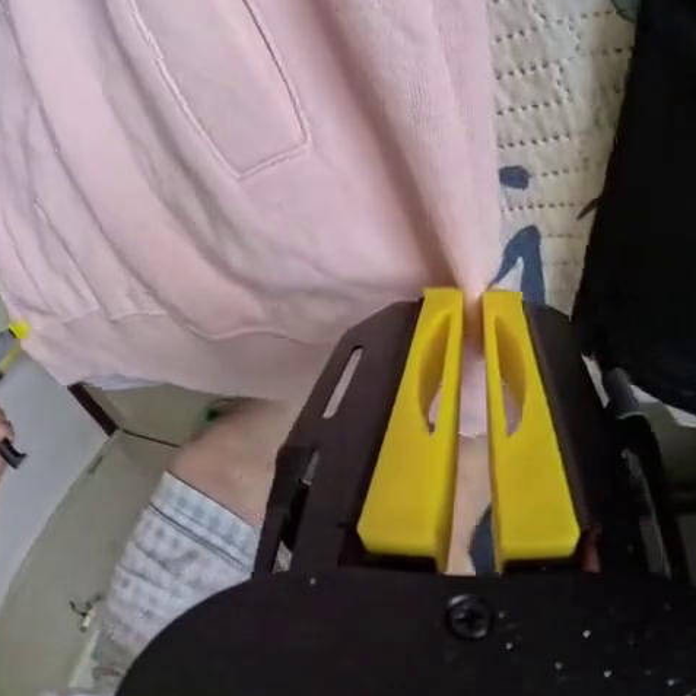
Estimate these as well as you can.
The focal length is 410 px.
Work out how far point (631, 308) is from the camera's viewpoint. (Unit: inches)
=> 5.4
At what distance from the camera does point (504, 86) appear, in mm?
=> 128
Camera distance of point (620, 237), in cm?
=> 12.5
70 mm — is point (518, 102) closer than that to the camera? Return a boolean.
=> False
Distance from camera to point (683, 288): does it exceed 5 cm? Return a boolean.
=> True
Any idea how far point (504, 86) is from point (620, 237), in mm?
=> 76
